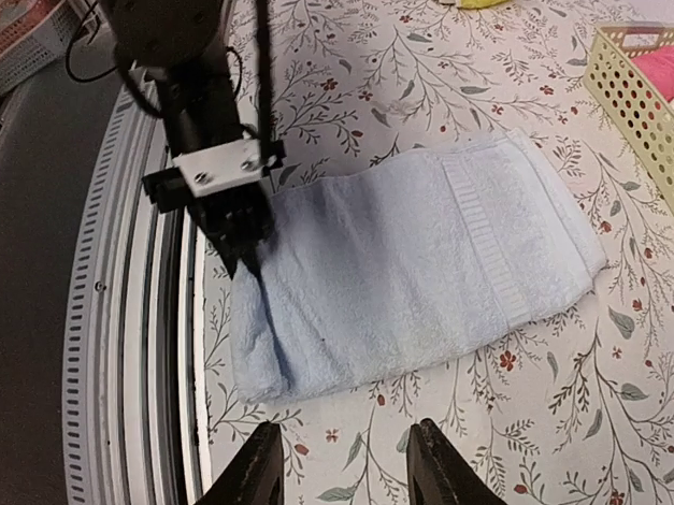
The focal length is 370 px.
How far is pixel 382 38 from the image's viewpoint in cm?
40.2

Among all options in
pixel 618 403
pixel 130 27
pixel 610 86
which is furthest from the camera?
pixel 610 86

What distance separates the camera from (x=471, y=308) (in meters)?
0.267

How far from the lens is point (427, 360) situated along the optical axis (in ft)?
0.844

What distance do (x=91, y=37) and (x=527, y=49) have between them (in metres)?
0.810

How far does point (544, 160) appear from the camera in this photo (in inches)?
12.09

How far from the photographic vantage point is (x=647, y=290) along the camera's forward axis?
9.65 inches

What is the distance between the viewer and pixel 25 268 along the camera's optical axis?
34.9cm

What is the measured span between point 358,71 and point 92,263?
362 millimetres

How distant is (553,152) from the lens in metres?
0.309

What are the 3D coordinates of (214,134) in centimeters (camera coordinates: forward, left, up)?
(22.7, 8.2, 7.8)

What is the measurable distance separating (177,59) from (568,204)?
323 mm

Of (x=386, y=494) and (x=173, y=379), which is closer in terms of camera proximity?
(x=386, y=494)

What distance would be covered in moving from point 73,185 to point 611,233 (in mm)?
606

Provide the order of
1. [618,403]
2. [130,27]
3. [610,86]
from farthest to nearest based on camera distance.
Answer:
[610,86] > [618,403] > [130,27]

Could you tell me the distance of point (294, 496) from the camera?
0.231 meters

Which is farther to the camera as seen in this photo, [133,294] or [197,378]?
[133,294]

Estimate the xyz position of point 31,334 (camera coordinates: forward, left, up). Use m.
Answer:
(0.311, 0.350, -0.095)

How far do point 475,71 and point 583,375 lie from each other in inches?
13.07

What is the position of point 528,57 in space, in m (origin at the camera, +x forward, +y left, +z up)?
(0.364, -0.235, 0.240)

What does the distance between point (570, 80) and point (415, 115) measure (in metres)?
0.212

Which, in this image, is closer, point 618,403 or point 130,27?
point 130,27

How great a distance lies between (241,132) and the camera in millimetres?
243
